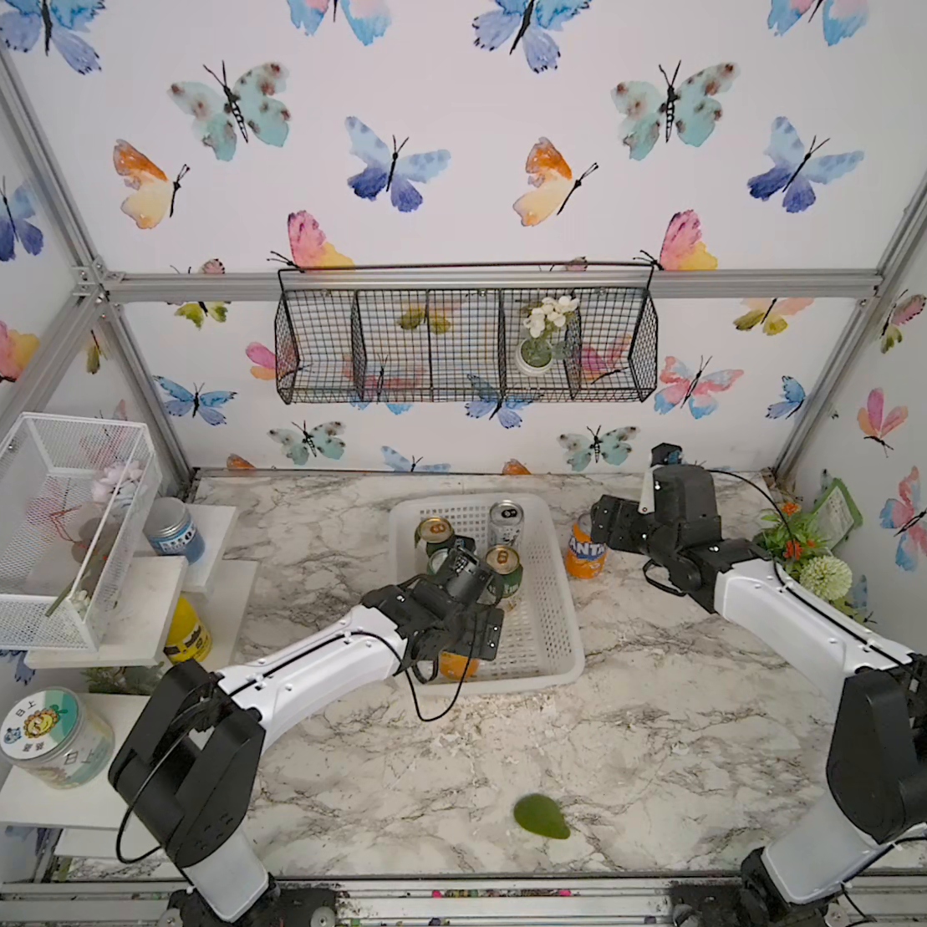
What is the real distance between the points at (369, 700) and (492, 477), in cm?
50.6
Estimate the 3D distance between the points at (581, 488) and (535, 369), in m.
0.316
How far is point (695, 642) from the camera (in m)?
1.000
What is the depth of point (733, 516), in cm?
117.3
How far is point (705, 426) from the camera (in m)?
1.170
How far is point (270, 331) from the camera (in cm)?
90.0
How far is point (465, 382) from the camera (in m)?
1.116
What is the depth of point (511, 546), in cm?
98.7
